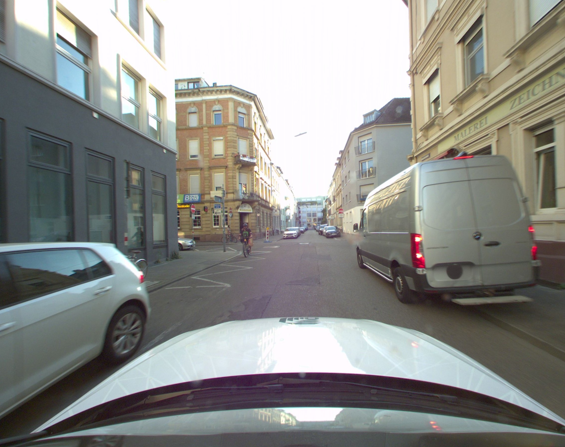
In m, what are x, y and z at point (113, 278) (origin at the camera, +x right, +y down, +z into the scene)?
(-1.96, 0.63, 2.95)

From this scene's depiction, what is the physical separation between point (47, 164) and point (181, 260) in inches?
237

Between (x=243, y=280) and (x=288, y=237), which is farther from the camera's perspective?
(x=288, y=237)

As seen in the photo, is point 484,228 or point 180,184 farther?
point 180,184

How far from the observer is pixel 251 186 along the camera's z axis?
1106 inches

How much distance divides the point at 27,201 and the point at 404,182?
327 inches

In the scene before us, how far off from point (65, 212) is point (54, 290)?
20.8 feet

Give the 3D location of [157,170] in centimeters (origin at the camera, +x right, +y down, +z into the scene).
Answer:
(-536, -227, 1084)

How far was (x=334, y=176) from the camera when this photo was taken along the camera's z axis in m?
48.9

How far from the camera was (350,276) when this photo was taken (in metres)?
7.00

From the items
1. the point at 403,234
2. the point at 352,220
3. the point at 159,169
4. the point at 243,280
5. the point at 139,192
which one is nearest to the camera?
the point at 403,234

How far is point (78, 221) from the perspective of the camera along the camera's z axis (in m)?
7.16

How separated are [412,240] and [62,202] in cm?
907

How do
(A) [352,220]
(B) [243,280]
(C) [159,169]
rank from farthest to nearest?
1. (A) [352,220]
2. (C) [159,169]
3. (B) [243,280]

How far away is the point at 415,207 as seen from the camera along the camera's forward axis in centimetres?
394

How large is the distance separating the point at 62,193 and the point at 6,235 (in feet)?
6.35

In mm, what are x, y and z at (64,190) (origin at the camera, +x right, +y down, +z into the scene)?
(-6055, -906, 7165)

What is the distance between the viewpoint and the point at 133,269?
131 inches

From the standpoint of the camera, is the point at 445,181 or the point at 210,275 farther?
the point at 210,275

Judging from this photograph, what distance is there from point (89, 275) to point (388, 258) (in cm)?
515

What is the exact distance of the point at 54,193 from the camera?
7.32 meters

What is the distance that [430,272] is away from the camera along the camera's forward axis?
12.7ft

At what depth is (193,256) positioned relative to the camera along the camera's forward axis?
42.4ft
